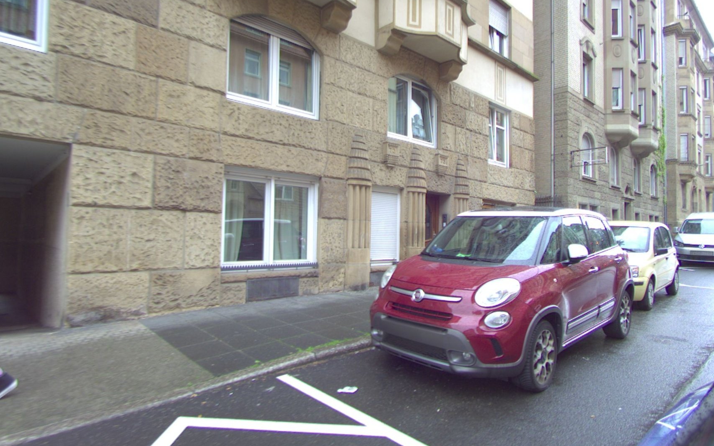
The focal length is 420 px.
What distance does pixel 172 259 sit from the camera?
19.7ft

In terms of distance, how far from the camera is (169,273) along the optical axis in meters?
5.96

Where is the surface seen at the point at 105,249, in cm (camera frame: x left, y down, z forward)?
(335, 34, 538)

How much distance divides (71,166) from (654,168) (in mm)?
28764

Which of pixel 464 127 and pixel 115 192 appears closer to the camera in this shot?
pixel 115 192

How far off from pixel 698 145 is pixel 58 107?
3943cm

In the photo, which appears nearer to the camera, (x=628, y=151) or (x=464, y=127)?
(x=464, y=127)

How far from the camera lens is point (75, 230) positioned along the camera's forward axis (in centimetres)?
513

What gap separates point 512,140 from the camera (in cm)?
1332

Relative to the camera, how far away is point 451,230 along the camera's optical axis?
5384mm

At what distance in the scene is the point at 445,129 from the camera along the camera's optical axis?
422 inches

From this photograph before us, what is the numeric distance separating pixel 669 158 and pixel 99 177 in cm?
3557

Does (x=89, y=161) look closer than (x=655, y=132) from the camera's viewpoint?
Yes

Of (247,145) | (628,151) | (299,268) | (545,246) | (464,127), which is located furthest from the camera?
(628,151)

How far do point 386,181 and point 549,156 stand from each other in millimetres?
10614

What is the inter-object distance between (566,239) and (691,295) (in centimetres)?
636

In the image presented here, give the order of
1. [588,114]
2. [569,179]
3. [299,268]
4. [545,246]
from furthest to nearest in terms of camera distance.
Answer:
[588,114] → [569,179] → [299,268] → [545,246]

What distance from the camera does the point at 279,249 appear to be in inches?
316

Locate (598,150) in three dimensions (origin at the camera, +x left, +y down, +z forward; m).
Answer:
(-10.42, -3.05, 18.52)

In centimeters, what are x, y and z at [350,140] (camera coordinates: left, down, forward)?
(13, -163, 844)

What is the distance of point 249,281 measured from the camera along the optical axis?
274 inches

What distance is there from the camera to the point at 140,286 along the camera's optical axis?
18.7 feet

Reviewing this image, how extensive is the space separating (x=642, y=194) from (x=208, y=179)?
80.1 feet
